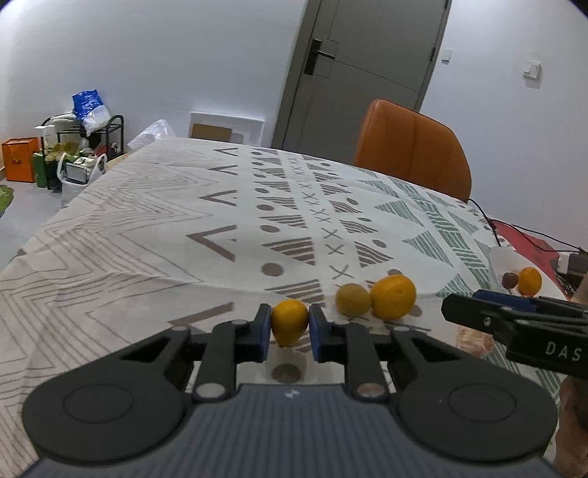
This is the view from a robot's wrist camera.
Can I get the width of the yellowish fruit near (x=354, y=300)? Spell it out. three centimetres
What's the range from the camera to the small orange fruit near (x=289, y=321)? Spell it out. thirteen centimetres
Depth estimate for the yellowish fruit near (x=354, y=300), please. Spell it out. nineteen centimetres
The bigger orange near (x=393, y=297) from the patterned tablecloth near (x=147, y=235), distance? Spell it out. twenty-one centimetres
